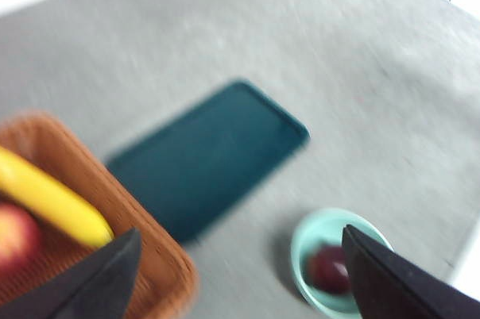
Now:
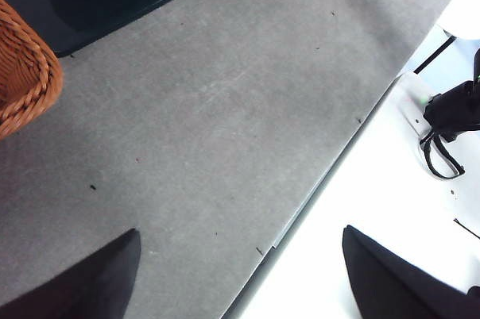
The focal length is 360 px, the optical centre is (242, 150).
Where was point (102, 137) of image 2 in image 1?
[221, 310]
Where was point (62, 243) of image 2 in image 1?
out of view
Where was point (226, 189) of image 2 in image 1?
out of view
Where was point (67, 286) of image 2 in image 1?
on the gripper
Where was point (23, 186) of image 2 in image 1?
out of view
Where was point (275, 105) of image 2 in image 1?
hidden
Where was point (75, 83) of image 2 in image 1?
[201, 265]
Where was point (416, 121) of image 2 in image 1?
out of view
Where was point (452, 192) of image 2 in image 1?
out of view
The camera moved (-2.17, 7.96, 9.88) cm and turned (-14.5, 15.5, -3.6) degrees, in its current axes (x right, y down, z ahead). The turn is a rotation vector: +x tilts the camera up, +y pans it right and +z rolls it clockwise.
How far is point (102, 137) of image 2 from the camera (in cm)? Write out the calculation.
In image 1: (221, 310)
Lens distortion: small
Without the rotation = (221, 310) rotated by (14.5, -15.5, 3.6) degrees = (117, 211)
Shift in y = 211 − 137 = 74 px
Pixels from centre = 211 − 150 = 61 px
Depth = (focal length × move down − pixels from centre × move ahead) / shift = (360 × 7.96 − 61 × 9.88) / 74 = (2865.6 − 602.68) / 74 = 2262.92 / 74 = 30.6 cm
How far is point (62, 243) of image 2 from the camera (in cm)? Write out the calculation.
In image 1: out of view, so can't triangulate
Depth by eye ≈ 27.3 cm
